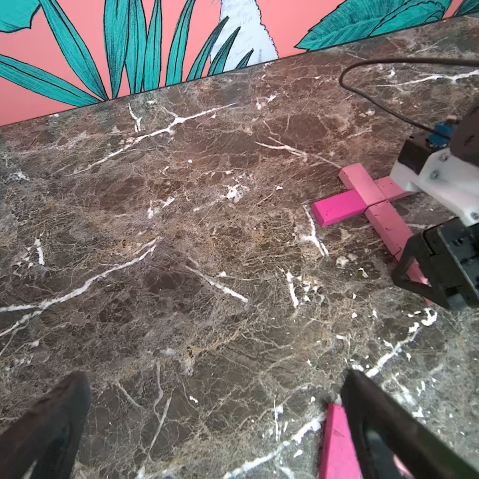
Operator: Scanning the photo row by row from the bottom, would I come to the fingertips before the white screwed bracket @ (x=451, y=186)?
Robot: yes
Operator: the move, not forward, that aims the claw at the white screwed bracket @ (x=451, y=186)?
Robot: right 209 mm, up 15 mm
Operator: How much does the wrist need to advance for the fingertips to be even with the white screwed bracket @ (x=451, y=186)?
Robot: roughly 165 mm
